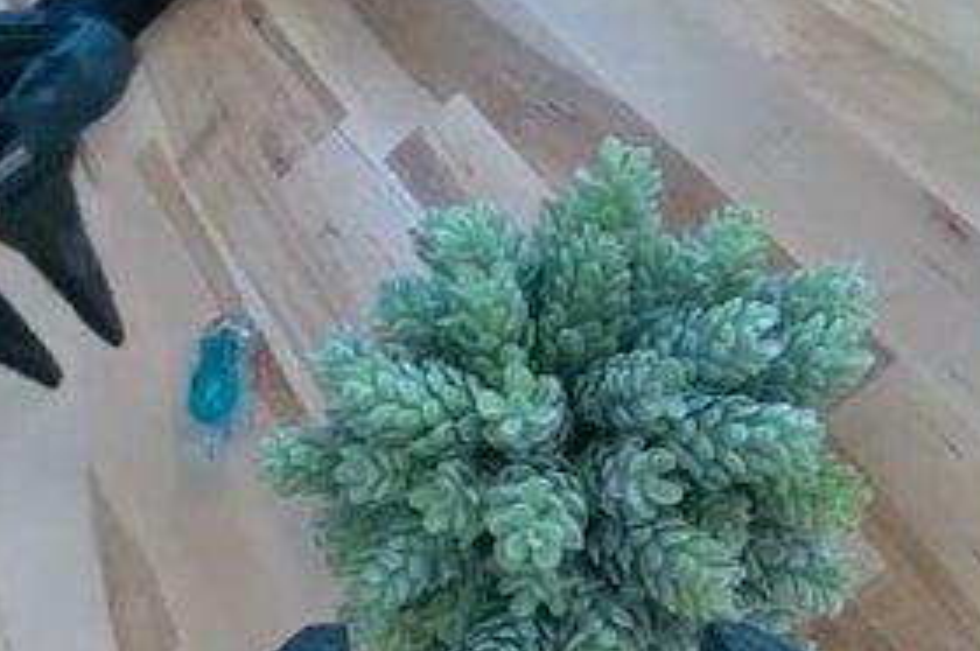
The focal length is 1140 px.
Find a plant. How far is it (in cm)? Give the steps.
Location: (589, 495)
Opposite edges: (344, 582), (870, 296)
Span in pixels = √((870 - 344)² + (582 - 296)²) = 599 px
Physical span ≈ 14.0 cm
Distance = focal length × physical span / span in pixels = 1140 × 14.0 / 599 = 26.6 cm
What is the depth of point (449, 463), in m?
0.257
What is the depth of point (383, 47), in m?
0.527
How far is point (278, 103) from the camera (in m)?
0.552
